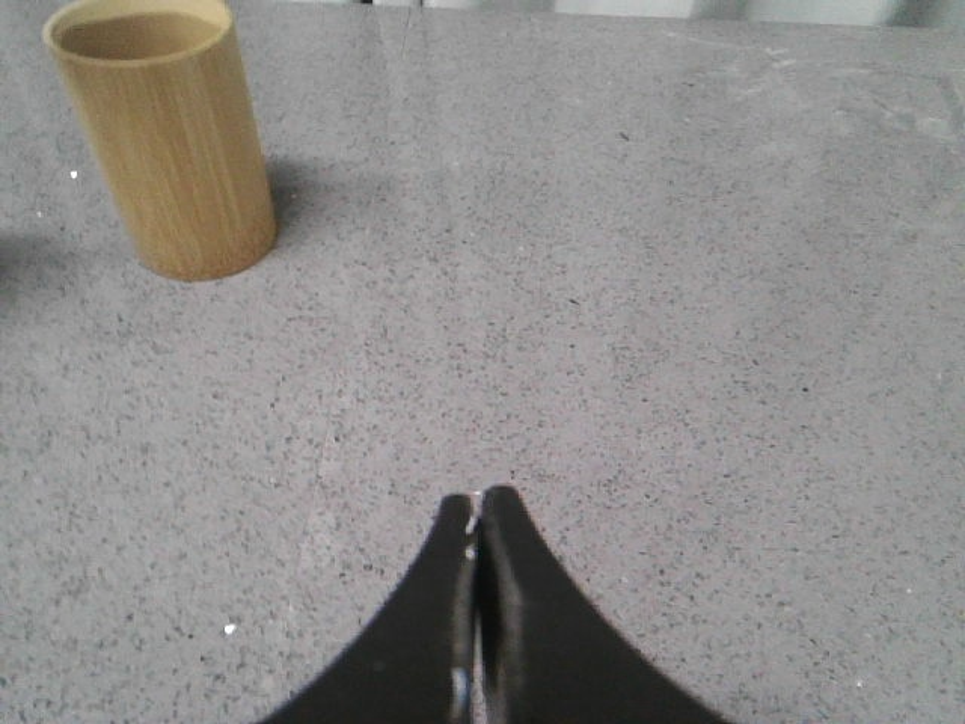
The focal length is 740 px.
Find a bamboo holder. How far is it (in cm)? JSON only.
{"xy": [163, 139], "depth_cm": 34.2}
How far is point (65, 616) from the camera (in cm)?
28.6
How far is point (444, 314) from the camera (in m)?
0.403
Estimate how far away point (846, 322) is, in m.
0.409
